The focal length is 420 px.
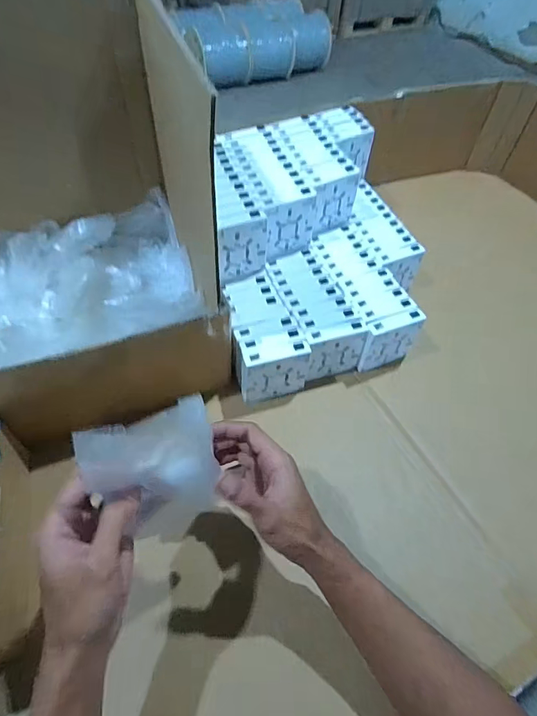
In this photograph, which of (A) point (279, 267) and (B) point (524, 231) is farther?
(B) point (524, 231)

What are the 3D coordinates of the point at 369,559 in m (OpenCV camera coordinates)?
(0.112, 0.225, 0.468)

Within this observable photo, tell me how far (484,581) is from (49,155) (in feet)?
2.527

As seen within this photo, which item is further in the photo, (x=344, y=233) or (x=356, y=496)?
(x=344, y=233)

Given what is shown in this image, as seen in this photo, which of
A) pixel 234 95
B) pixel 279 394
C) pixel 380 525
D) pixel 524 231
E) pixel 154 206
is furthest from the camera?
pixel 234 95

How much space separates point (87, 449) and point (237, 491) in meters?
0.114

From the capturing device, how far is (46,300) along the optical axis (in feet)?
1.883

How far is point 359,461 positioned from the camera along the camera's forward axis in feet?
1.781

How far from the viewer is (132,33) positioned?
486mm

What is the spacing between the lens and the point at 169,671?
15.45 inches

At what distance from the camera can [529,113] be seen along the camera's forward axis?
86.3cm

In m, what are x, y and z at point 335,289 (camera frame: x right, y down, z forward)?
(0.095, -0.098, 0.595)

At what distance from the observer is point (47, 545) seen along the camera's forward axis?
0.288 metres

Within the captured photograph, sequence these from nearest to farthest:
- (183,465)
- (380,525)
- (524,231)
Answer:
(183,465) → (380,525) → (524,231)

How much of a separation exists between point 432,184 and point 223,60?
6.645 feet

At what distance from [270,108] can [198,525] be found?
89.56 inches

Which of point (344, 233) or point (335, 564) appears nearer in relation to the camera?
point (335, 564)

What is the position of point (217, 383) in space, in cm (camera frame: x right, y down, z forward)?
(-6.8, 3.4, 56.2)

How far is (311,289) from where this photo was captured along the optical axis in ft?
1.945

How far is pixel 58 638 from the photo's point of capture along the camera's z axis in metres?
0.273

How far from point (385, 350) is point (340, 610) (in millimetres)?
344

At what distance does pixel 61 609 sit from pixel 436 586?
371mm

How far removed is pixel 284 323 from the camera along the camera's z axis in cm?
55.1
